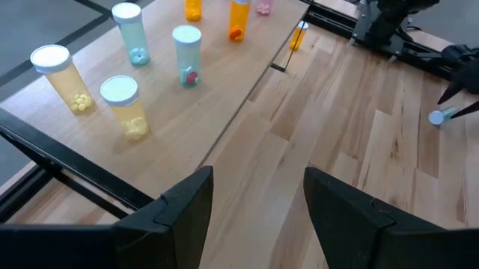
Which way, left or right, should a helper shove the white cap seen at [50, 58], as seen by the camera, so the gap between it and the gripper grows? Left.
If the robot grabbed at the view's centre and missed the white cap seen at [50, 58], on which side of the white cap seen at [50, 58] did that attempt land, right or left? Right.
